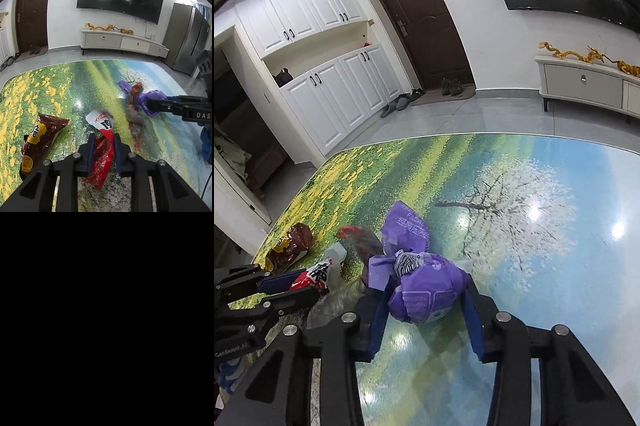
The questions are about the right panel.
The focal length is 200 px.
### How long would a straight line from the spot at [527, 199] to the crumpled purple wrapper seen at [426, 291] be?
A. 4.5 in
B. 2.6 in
A

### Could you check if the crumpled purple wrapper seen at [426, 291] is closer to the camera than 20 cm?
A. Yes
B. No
A

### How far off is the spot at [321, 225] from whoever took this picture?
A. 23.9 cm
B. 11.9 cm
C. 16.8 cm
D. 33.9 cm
A

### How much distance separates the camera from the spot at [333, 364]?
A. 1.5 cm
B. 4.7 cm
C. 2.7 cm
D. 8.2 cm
B

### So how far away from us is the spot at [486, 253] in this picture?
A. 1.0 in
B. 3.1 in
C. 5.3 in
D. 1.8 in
C

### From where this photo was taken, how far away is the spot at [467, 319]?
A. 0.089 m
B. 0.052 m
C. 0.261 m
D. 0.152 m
A

